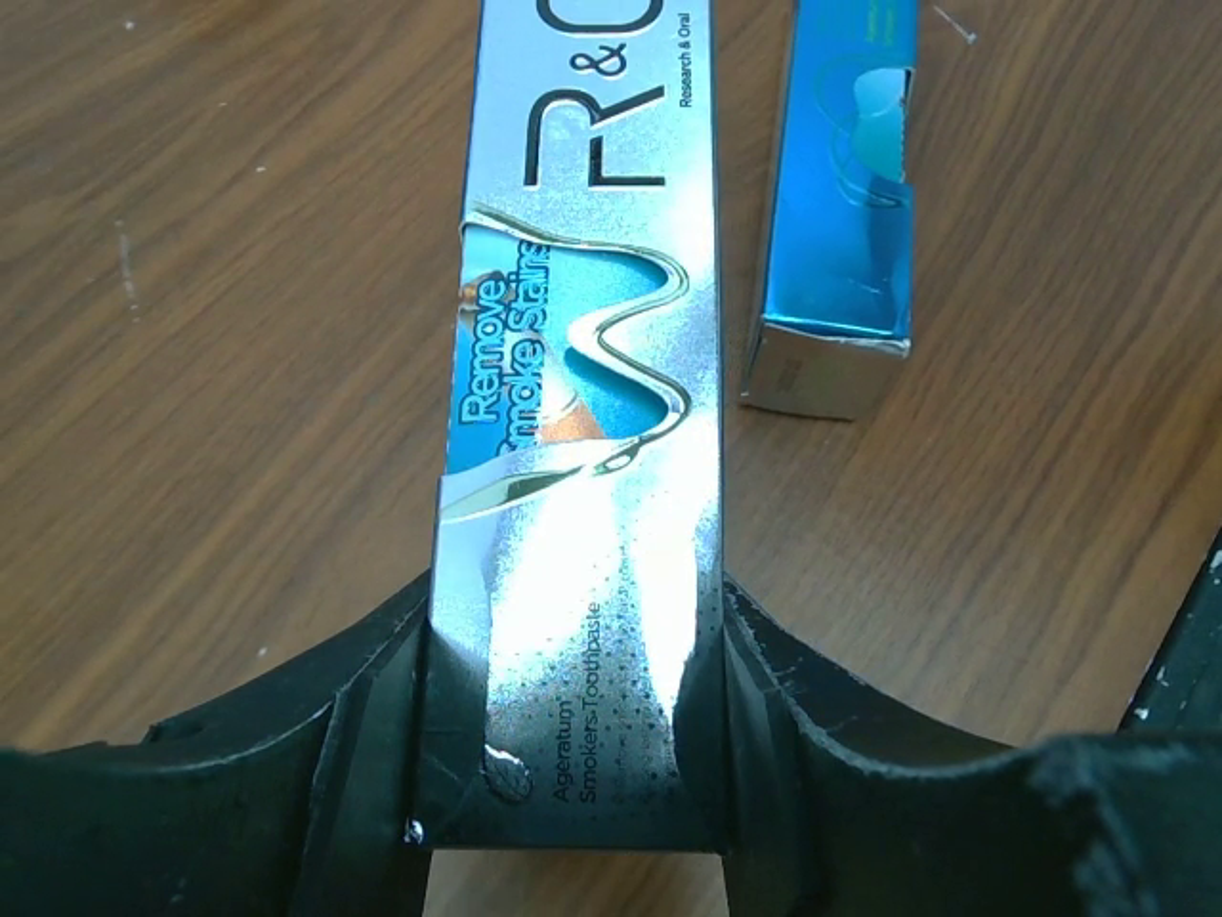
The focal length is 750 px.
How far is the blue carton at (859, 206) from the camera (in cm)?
21.4
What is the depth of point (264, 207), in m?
0.265
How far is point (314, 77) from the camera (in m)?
0.288
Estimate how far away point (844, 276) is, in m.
0.203
